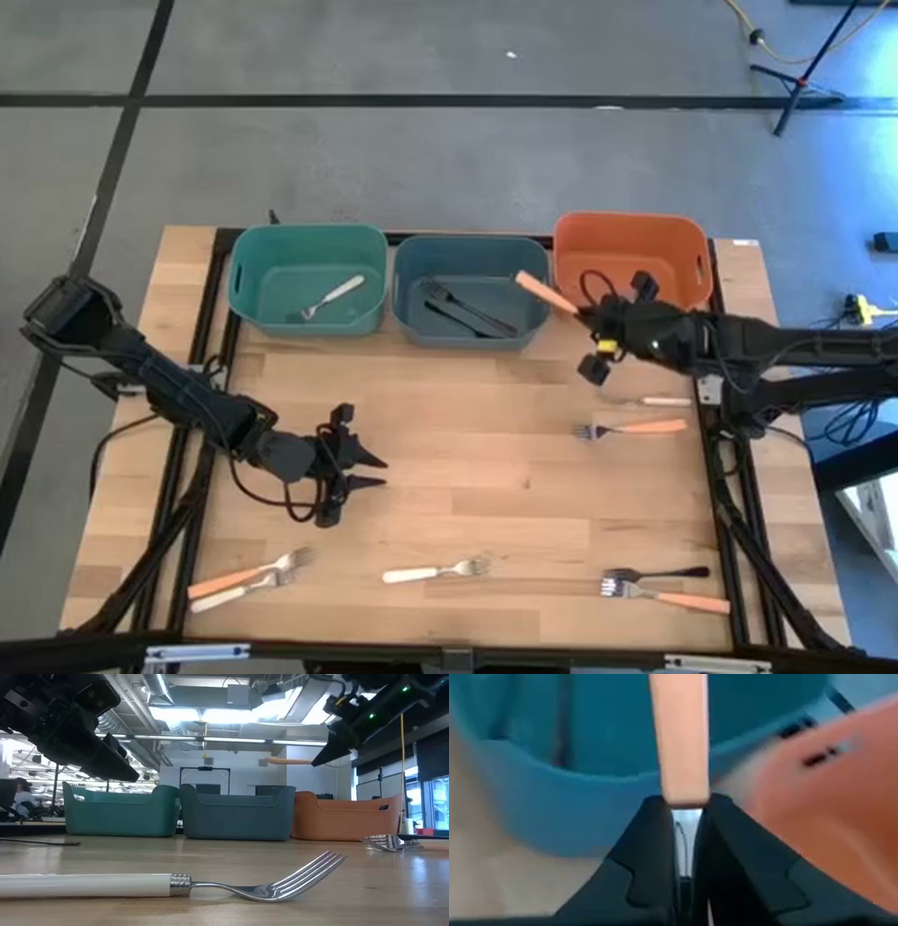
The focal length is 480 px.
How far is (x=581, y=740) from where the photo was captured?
0.310 meters

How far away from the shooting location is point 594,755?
0.308 metres

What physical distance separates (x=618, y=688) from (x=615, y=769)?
71 mm

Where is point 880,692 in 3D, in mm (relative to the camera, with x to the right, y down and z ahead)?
(794, -419, 1864)

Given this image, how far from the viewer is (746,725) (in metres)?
0.311

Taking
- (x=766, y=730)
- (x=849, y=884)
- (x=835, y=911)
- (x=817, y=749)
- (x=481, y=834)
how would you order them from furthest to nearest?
1. (x=849, y=884)
2. (x=481, y=834)
3. (x=817, y=749)
4. (x=766, y=730)
5. (x=835, y=911)

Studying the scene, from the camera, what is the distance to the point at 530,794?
0.637 ft

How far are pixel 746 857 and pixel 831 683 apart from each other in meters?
0.184

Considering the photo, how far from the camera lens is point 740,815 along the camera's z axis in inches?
3.84

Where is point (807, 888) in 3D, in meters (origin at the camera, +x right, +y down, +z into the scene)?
(0.018, 0.012, 0.070)

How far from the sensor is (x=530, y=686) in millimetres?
317

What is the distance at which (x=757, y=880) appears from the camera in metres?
0.073

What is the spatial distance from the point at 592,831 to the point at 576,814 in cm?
2.8

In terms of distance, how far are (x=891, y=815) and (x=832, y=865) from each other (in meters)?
0.050

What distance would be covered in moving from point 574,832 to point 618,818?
0.026 m

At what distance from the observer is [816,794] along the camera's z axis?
1.007 ft

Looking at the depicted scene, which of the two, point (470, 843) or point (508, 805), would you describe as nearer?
point (508, 805)

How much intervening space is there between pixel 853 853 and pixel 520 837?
21.9 centimetres

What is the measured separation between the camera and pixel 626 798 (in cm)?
19.5

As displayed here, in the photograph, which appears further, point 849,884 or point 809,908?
point 849,884

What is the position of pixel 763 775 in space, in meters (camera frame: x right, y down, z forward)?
(0.037, -0.011, 0.201)

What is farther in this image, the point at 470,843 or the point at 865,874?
the point at 865,874

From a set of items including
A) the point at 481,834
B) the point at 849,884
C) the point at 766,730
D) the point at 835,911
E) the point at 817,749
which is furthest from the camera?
the point at 849,884
